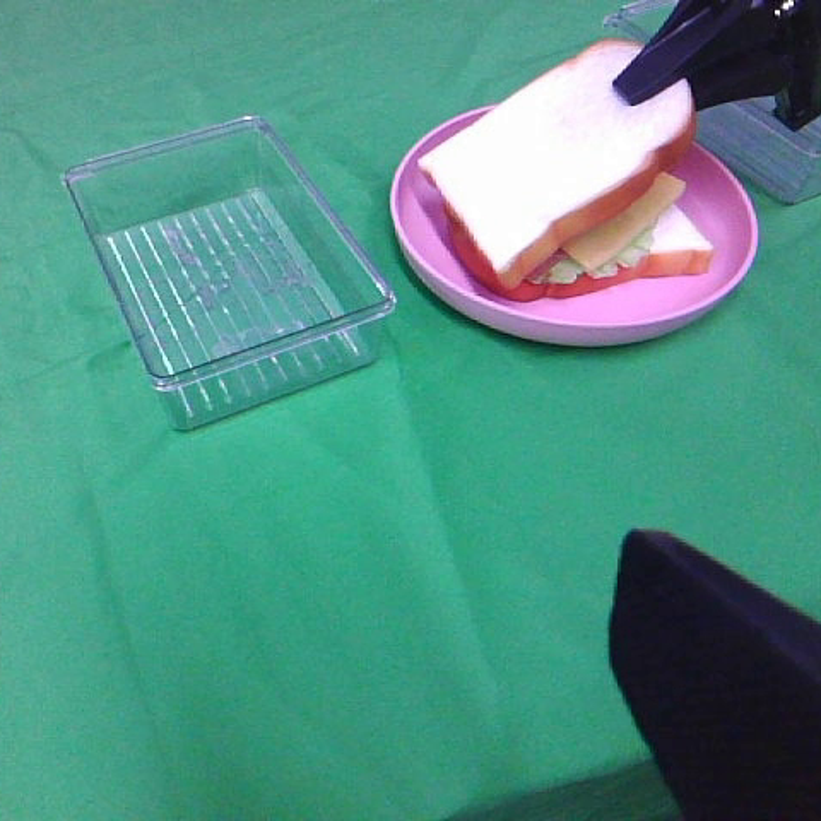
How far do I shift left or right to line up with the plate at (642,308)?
0.199 m to the right
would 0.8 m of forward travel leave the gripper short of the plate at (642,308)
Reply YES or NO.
NO
